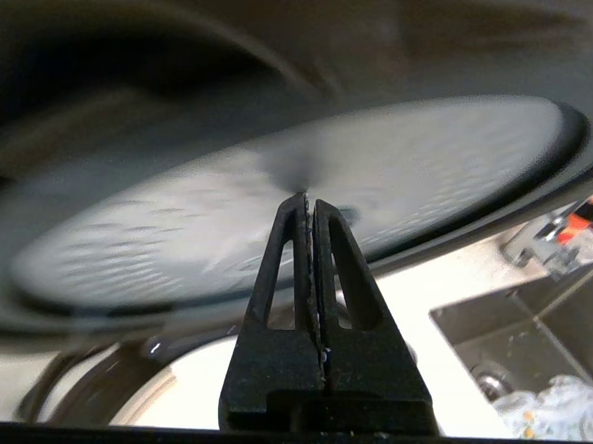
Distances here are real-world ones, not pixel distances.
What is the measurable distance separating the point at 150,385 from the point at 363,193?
21.0cm

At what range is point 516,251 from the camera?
29.17 inches

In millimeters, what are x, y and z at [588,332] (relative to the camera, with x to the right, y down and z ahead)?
(629, 240, 912)

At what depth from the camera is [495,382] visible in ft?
2.735

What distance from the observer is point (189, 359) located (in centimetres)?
28.7

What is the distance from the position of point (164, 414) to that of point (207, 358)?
0.047 meters

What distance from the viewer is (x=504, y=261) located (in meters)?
0.772

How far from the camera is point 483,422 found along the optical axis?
52.0cm

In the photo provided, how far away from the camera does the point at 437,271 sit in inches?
27.60

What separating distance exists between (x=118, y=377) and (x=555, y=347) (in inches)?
39.28

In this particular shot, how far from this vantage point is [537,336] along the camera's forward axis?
0.957m

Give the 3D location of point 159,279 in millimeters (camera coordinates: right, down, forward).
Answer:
(-65, 28, 186)

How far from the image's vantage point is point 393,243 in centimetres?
25.1

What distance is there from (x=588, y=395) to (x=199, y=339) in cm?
92.2

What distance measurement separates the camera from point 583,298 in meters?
0.917

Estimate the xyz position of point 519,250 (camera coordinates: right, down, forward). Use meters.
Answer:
(0.389, 0.050, 0.735)
